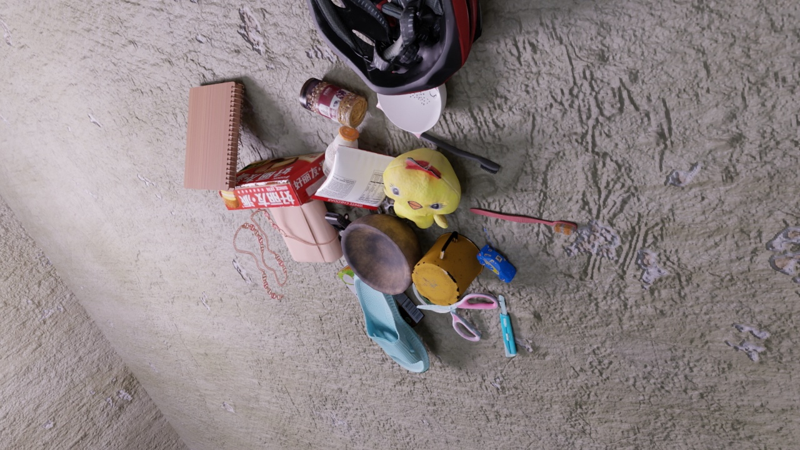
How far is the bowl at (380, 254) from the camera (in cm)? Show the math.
Edge pixels: (387, 214), (387, 294)
True size ≈ 15.0 cm
Apparent size = 294 − 214 = 80 px
Focal length ≈ 570 px
Depth = focal length × true size / apparent size = 570 × 15.0 / 80 = 106.9 cm
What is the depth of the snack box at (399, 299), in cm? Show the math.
Edge pixels: (338, 270), (422, 318)
True size ≈ 20.7 cm
Apparent size = √((422 − 338)² + (318 − 270)²) = 97 px
Depth = focal length × true size / apparent size = 570 × 20.7 / 97 = 121.6 cm
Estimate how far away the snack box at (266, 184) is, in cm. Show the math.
Edge pixels: (220, 191), (324, 177)
True size ≈ 21.1 cm
Apparent size = √((324 − 220)² + (191 − 177)²) = 105 px
Depth = focal length × true size / apparent size = 570 × 21.1 / 105 = 114.5 cm
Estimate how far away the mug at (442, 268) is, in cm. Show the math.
Edge pixels: (470, 239), (424, 297)
True size ≈ 13.1 cm
Apparent size = √((470 − 424)² + (297 − 239)²) = 74 px
Depth = focal length × true size / apparent size = 570 × 13.1 / 74 = 100.9 cm
